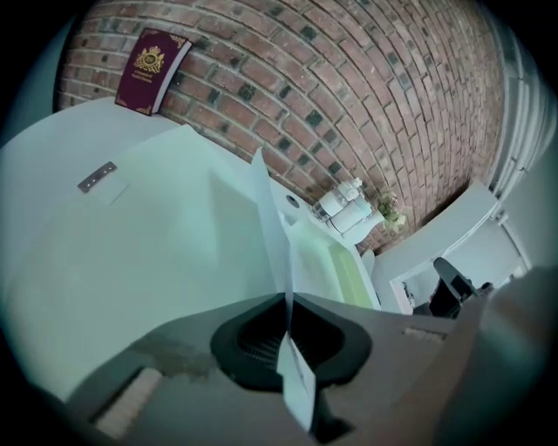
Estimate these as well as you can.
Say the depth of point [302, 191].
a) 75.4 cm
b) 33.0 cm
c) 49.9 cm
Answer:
c
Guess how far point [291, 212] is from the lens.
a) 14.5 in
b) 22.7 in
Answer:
a
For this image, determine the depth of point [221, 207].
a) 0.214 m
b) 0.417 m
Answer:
a
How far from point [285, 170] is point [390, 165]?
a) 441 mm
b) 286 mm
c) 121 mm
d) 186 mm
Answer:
a
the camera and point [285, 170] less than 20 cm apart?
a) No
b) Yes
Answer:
a
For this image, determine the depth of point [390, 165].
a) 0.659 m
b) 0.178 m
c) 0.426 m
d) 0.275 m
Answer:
c
